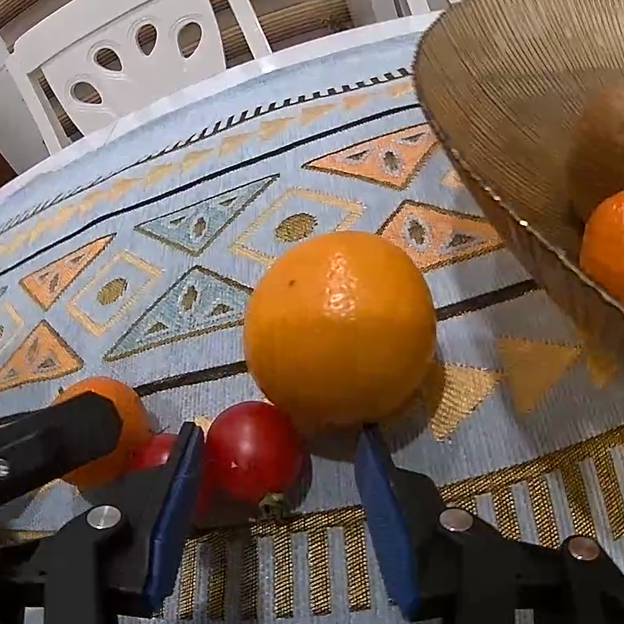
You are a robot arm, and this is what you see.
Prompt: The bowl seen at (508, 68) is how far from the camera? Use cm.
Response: about 15.3 cm

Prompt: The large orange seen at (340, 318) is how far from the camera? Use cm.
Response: about 10.6 cm

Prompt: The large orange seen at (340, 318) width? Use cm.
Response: about 5.2 cm

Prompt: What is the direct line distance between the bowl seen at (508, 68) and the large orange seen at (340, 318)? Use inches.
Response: about 5.9 in

